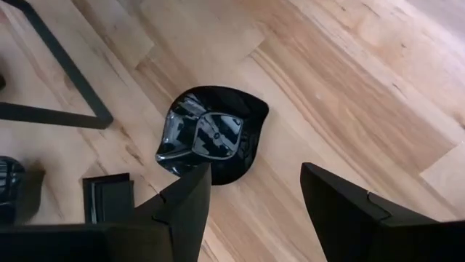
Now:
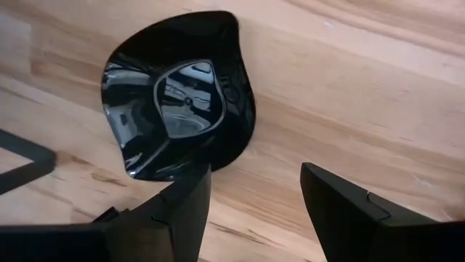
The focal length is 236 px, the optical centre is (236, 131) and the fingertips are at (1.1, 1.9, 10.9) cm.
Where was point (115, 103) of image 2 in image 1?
[181, 115]
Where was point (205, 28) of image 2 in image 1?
[250, 104]
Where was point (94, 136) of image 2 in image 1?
[145, 124]
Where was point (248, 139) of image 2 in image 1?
[239, 176]
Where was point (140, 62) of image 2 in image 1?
[207, 103]
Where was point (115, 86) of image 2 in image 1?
[187, 108]
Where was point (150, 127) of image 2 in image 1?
[186, 138]
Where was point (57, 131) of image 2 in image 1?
[123, 107]
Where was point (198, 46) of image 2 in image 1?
[242, 111]
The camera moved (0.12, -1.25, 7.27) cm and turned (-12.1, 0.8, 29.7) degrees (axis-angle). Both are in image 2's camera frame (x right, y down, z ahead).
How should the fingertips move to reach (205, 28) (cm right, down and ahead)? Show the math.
Same point in image 1: (250, 104)
Lens distortion: small
With the camera's turn undone = (250, 104) rotated by (12.1, -0.8, -29.7) degrees = (218, 51)
Parallax in y = 51 - 28 = 23 px
Pixels from centre = 51 - 131 = -80 px
Depth = (focal length * move down - pixels from centre * move ahead) / parallax = (236 * (-1.25) - (-80) * 7.27) / 23 = (-295 - (-581.6)) / 23 = 286.6 / 23 = 12.5 cm
Right of the camera = (x - centre x) * depth / focal length = (205 - 236) * 12.5 / 236 = -1.6 cm
Down from the camera = (y - centre y) * depth / focal length = (28 - 131) * 12.5 / 236 = -5.5 cm
Offset = (right, down, depth) - fingertips = (-1.6, -5.5, 12.5) - (1.1, 1.9, 10.9) = (-2.7, -7.4, 1.6) cm
Would the fingertips close on that exact spot? no
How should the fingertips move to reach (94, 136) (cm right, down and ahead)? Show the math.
Same point in image 1: (145, 124)
Lens distortion: small
With the camera's turn undone = (145, 124) rotated by (12.1, -0.8, -29.7) degrees = (137, 123)
Parallax in x = 137 - 94 = 43 px
Pixels from centre = 137 - 236 = -99 px
Depth = (focal length * move right - pixels from centre * move ahead) / parallax = (236 * 0.12 - (-99) * 7.27) / 43 = (28.32 - (-719.73)) / 43 = 748.05 / 43 = 17.4 cm
Right of the camera = (x - centre x) * depth / focal length = (94 - 236) * 17.4 / 236 = -10.5 cm
Down from the camera = (y - centre y) * depth / focal length = (136 - 131) * 17.4 / 236 = 0.4 cm
Offset = (right, down, depth) - fingertips = (-10.5, 0.4, 17.4) - (1.1, 1.9, 10.9) = (-11.6, -1.5, 6.5) cm
Would the fingertips close on that exact spot? no
